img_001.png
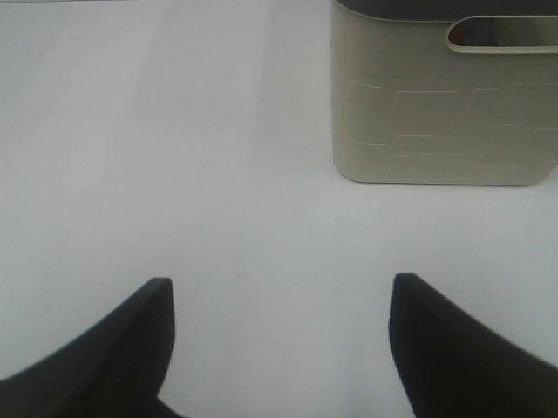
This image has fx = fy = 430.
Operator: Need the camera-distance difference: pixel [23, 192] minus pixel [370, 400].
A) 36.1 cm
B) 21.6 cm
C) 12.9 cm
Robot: C
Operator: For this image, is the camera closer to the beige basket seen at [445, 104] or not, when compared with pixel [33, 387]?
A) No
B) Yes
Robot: A
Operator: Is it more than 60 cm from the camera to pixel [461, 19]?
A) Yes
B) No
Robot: B
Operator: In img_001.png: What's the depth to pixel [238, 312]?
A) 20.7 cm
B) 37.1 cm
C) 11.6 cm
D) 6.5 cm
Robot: B
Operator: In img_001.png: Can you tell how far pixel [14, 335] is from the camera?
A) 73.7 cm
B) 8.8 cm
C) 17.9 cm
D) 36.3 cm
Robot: D
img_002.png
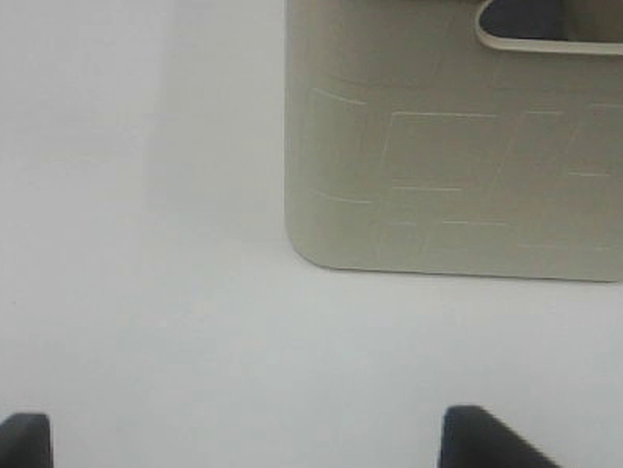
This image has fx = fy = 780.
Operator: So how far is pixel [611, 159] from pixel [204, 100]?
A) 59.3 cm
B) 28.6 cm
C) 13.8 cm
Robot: B
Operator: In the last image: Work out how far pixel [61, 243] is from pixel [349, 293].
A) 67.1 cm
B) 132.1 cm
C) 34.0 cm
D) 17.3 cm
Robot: D
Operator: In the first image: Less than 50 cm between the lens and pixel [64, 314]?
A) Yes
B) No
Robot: A
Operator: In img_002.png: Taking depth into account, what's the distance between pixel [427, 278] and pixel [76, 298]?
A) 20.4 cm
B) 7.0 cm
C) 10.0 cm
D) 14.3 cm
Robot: A
